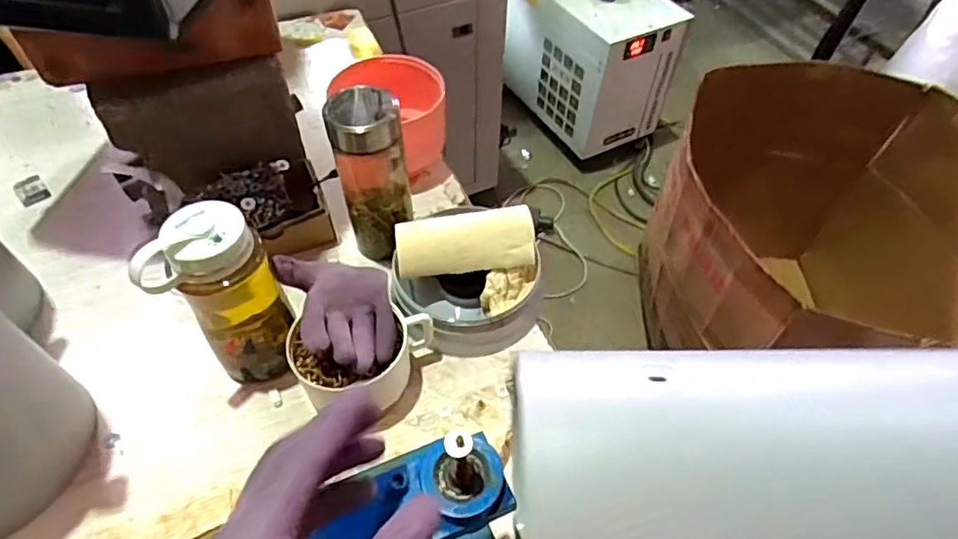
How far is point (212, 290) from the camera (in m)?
0.49
